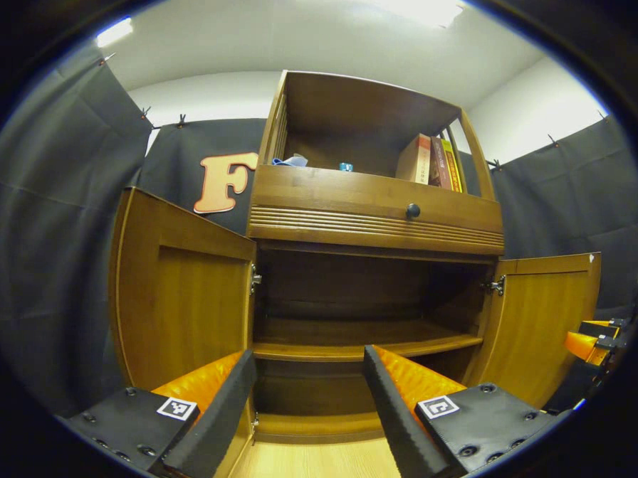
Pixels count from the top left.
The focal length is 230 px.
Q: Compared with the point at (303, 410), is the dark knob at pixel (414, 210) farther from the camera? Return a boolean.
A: False
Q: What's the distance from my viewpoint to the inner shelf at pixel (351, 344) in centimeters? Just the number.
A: 46.1
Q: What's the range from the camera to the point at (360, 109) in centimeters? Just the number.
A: 69.0
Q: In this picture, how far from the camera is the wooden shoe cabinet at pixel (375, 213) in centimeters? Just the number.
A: 40.2
